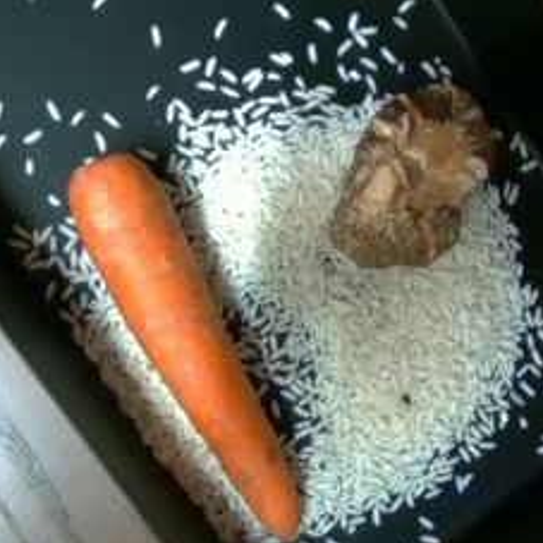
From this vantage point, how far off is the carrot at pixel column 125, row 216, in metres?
~0.225 metres

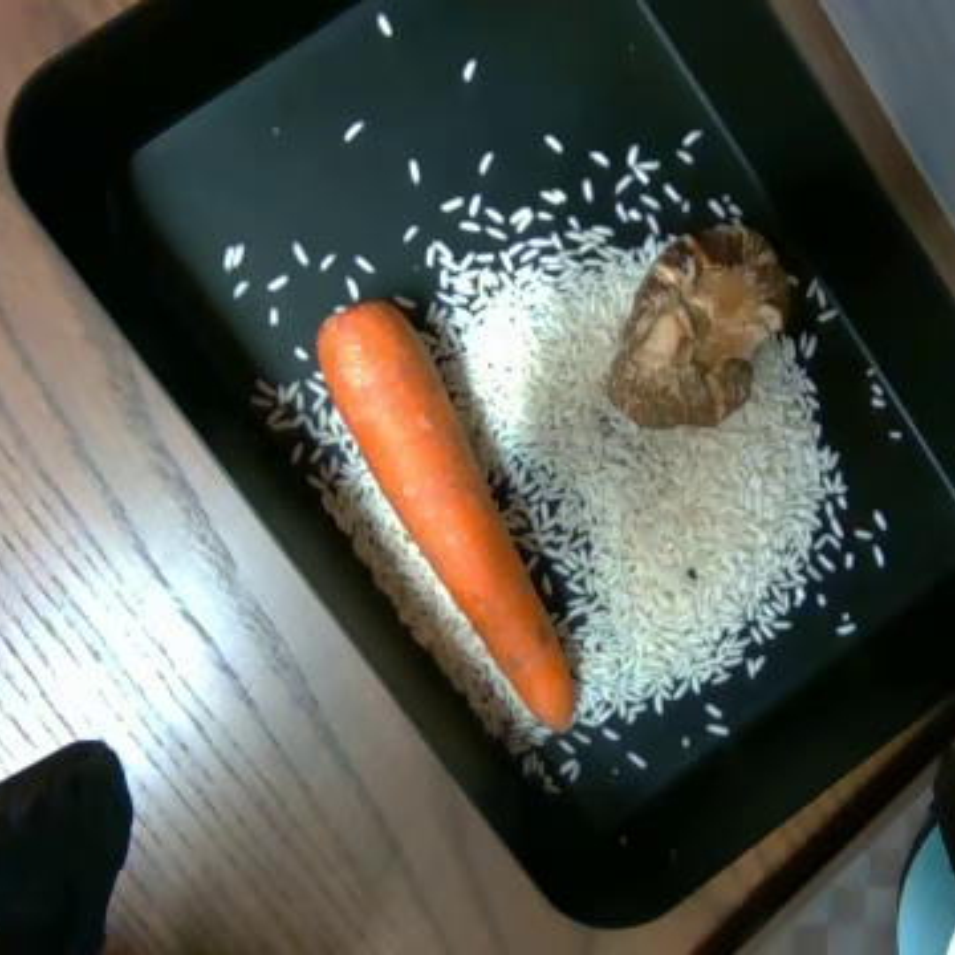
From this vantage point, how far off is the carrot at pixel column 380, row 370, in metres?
~0.225 metres

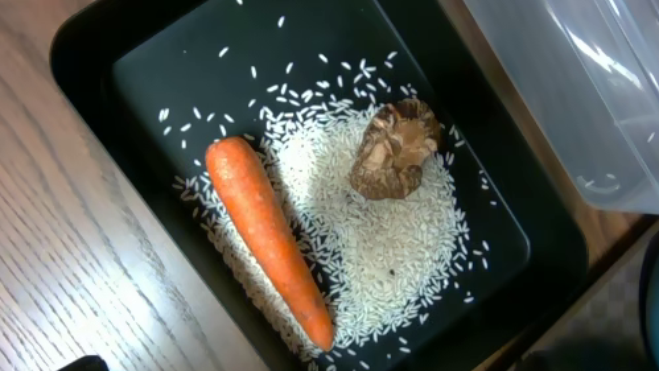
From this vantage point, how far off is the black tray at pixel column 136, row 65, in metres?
~0.245 metres

